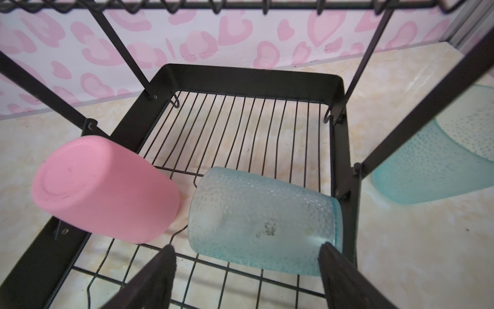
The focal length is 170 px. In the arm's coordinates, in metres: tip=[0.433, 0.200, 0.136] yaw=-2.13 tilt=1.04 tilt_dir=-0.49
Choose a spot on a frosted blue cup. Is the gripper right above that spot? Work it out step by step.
Frosted blue cup: at (262, 219)
Where the gripper would land: (251, 260)
Offset right in the picture ≈ 0.011 m
Offset up in the picture ≈ 0.024 m
Picture right, in the arm's axes = (cos(yaw), sin(yaw)) = (cos(-2.13), sin(-2.13)) = (-0.531, -0.848)
Picture up, in the arm's axes = (-sin(yaw), cos(yaw)) = (0.848, -0.531)
Move = offset right * picture right + offset up * picture up = 0.011 * (-0.531, -0.848) + 0.024 * (0.848, -0.531) = (0.015, -0.022) m
Target = tip + move = (0.433, 0.200) + (0.015, -0.022) = (0.448, 0.178) m
Distance to move = sqrt(0.015^2 + (-0.022)^2) = 0.027 m
Lined up (within 0.02 m)? 0.027 >= 0.02, so no
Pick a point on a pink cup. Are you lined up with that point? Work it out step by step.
Pink cup: at (107, 190)
Where the gripper would land: (251, 260)
Offset right in the picture ≈ -0.103 m
Offset up in the picture ≈ 0.043 m
Picture right, in the arm's axes = (cos(yaw), sin(yaw)) = (cos(-2.13), sin(-2.13)) = (-0.531, -0.848)
Picture up, in the arm's axes = (-sin(yaw), cos(yaw)) = (0.848, -0.531)
Move = offset right * picture right + offset up * picture up = -0.103 * (-0.531, -0.848) + 0.043 * (0.848, -0.531) = (0.091, 0.065) m
Target = tip + move = (0.433, 0.200) + (0.091, 0.065) = (0.524, 0.265) m
Distance to move = sqrt(0.091^2 + 0.065^2) = 0.112 m
Lined up (within 0.02 m)? 0.112 >= 0.02, so no
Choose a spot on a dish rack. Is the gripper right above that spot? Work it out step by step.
Dish rack: at (240, 77)
Where the gripper would land: (251, 260)
Offset right in the picture ≈ -0.010 m
Offset up in the picture ≈ 0.239 m
Picture right, in the arm's axes = (cos(yaw), sin(yaw)) = (cos(-2.13), sin(-2.13)) = (-0.531, -0.848)
Picture up, in the arm's axes = (-sin(yaw), cos(yaw)) = (0.848, -0.531)
Move = offset right * picture right + offset up * picture up = -0.010 * (-0.531, -0.848) + 0.239 * (0.848, -0.531) = (0.208, -0.118) m
Target = tip + move = (0.433, 0.200) + (0.208, -0.118) = (0.641, 0.082) m
Distance to move = sqrt(0.208^2 + (-0.118)^2) = 0.239 m
Lined up (within 0.02 m)? 0.239 >= 0.02, so no
